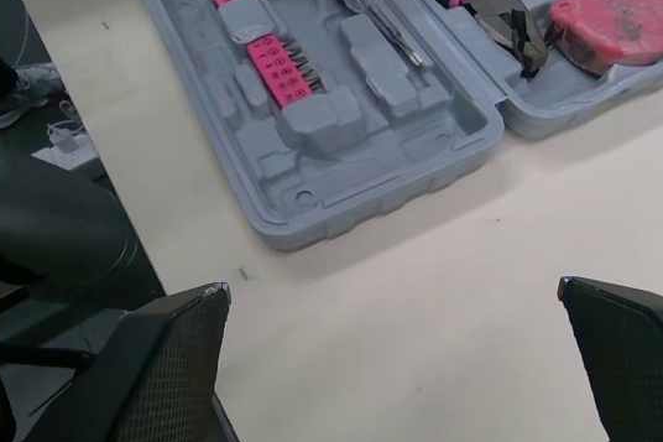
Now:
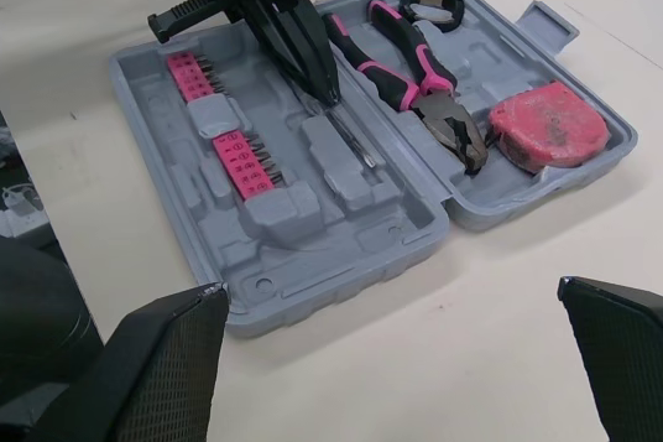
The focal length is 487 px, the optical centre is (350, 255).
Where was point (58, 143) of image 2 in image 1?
[89, 56]
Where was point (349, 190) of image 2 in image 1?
[393, 94]
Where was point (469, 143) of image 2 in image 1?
[527, 40]
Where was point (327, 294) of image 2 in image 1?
[370, 203]
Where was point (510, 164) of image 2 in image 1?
[572, 65]
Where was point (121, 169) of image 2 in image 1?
[154, 81]
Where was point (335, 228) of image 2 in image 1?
[379, 137]
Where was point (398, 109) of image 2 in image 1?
[448, 5]
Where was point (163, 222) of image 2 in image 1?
[199, 134]
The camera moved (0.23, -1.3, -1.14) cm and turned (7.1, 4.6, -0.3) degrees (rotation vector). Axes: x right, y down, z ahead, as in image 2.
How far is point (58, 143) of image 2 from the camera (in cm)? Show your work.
Match in image 1: (89, 56)
Lens distortion: small
Corrected for the turn = (89, 56) rotated by (-7.1, -4.6, 0.3) degrees = (50, 114)
Disparity in y = 114 − 143 = -29 px
Pixels from centre = 114 − 255 = -141 px
Depth = (focal length × move down − pixels from centre × move ahead) ÷ disparity = (487 × (-1.3) − (-141) × (-1.14)) ÷ (-29) = (-633.1 − 160.74) ÷ (-29) = -793.84 ÷ (-29) = 27.4 cm
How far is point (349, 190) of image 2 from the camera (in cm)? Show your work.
Match in image 1: (393, 94)
Lens distortion: small
Corrected for the turn = (393, 94) rotated by (-7.1, -4.6, 0.3) degrees = (354, 159)
Disparity in y = 159 − 190 = -31 px
Pixels from centre = 159 − 255 = -96 px
Depth = (focal length × move down − pixels from centre × move ahead) ÷ disparity = (487 × (-1.3) − (-96) × (-1.14)) ÷ (-31) = (-633.1 − 109.44) ÷ (-31) = -742.54 ÷ (-31) = 24.0 cm
